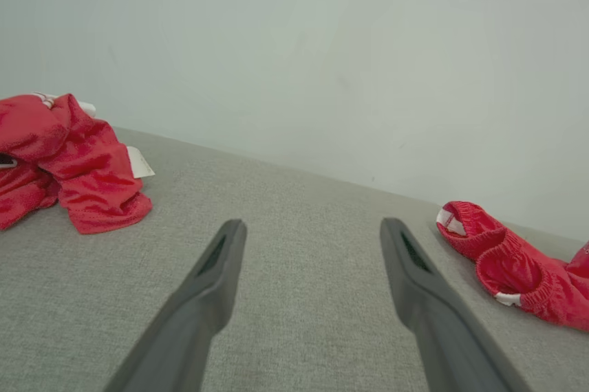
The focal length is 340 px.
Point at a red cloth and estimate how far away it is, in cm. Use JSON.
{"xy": [65, 164], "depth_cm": 23.1}
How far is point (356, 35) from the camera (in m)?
0.60
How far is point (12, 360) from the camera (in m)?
0.16
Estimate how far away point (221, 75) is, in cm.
62.2
